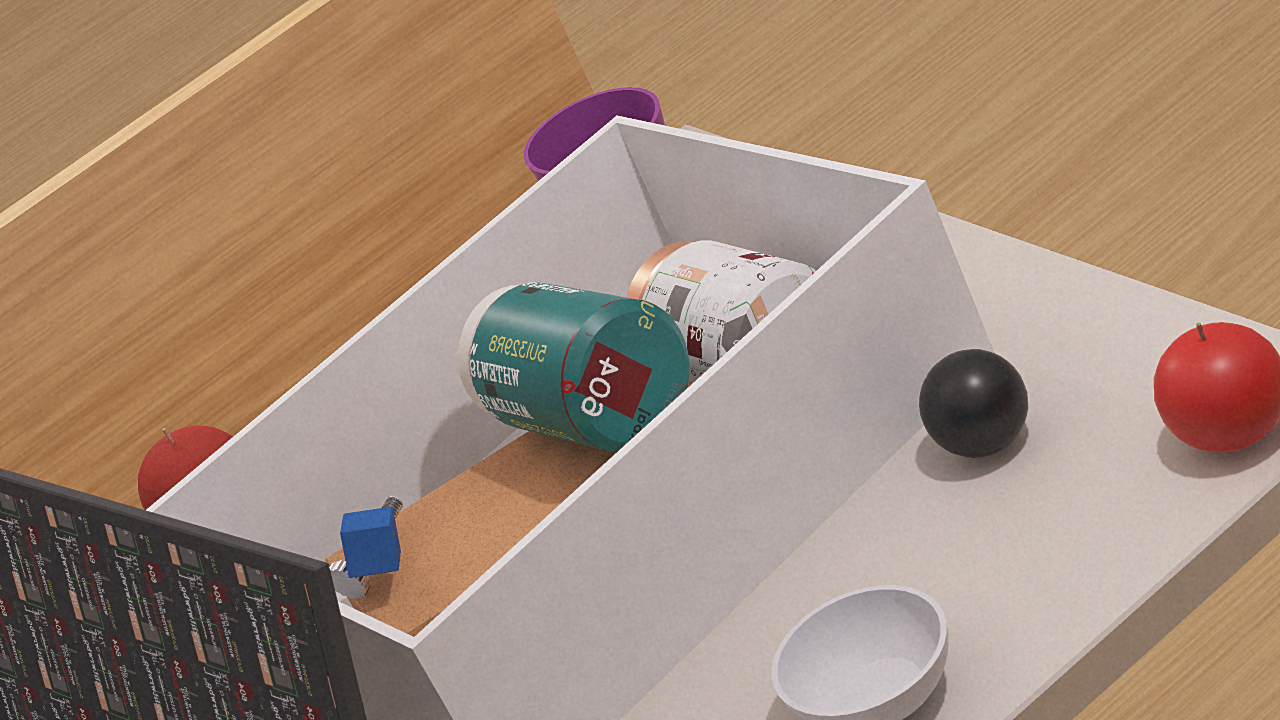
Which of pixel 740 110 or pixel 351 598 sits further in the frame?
pixel 740 110

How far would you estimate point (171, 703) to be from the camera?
137.3 centimetres

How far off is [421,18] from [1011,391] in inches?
25.07

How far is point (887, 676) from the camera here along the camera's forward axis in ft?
4.47

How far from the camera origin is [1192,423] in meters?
1.38

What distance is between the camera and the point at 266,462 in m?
1.56

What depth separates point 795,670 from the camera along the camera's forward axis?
136.6 cm

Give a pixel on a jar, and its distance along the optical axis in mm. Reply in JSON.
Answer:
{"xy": [572, 362], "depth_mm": 1462}

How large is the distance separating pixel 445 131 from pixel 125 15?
101.67 inches

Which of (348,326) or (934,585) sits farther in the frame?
(348,326)

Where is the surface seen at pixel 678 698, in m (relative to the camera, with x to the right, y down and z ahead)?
(0.019, 0.170, 1.417)

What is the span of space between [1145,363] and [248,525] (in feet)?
1.64

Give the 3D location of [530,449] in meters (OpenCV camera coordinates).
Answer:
(-0.061, 0.050, 1.563)

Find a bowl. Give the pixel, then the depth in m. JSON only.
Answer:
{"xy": [863, 656], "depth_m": 1.377}

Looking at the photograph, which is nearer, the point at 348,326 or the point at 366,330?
the point at 366,330

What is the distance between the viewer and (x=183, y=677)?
135.4 centimetres

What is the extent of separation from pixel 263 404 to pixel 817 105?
1.51m

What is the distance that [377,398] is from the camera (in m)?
1.60

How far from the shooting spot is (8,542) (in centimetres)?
143.0
